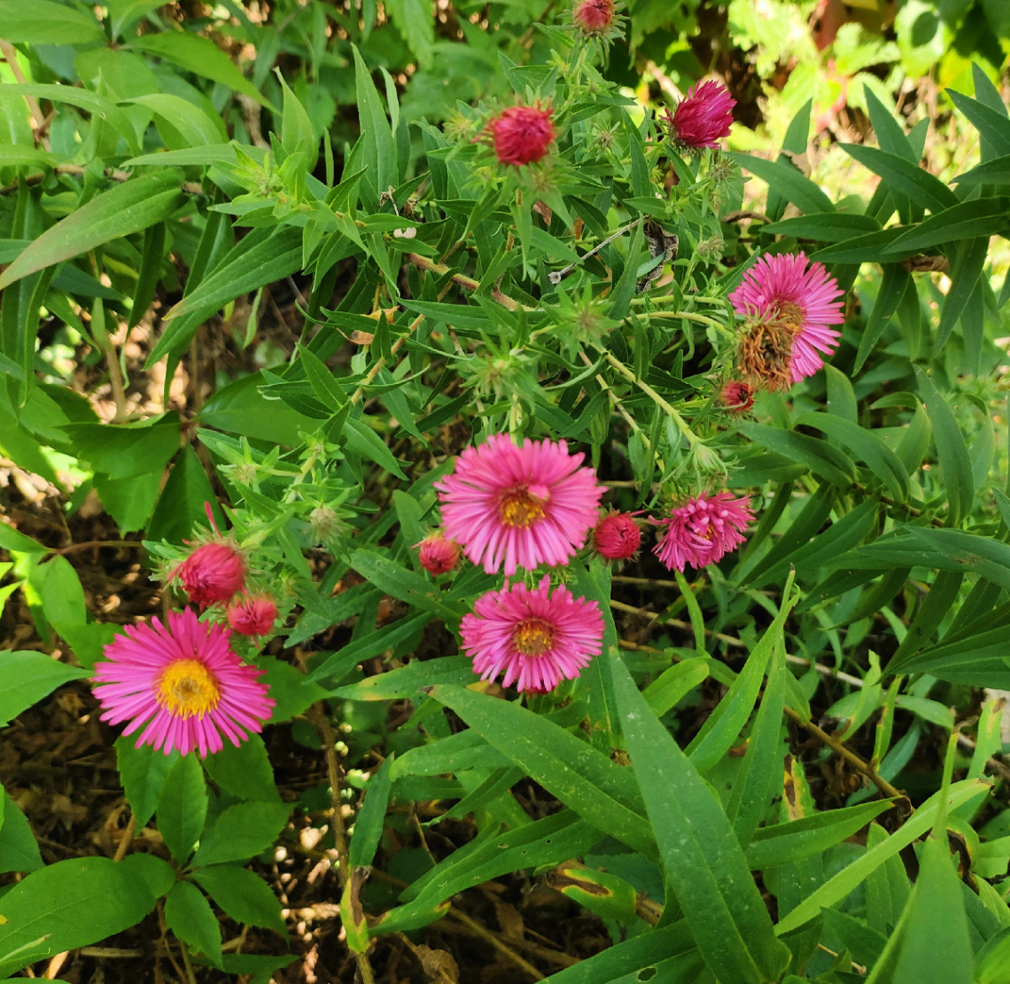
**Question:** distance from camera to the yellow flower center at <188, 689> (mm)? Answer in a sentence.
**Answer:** It's 223 mm away.

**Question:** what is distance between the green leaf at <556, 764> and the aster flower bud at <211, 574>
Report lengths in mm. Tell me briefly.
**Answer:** Looks like 79 mm.

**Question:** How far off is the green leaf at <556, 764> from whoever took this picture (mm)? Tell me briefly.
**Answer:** Close to 197 mm.

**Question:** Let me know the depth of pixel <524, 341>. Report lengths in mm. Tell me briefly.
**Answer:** Looks like 199 mm.

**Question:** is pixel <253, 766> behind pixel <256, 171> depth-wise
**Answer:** yes

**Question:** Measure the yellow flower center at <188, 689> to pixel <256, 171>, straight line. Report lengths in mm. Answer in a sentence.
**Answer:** They're about 116 mm apart.

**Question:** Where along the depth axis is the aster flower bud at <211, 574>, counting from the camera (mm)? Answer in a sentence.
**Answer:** It's roughly 193 mm from the lens.

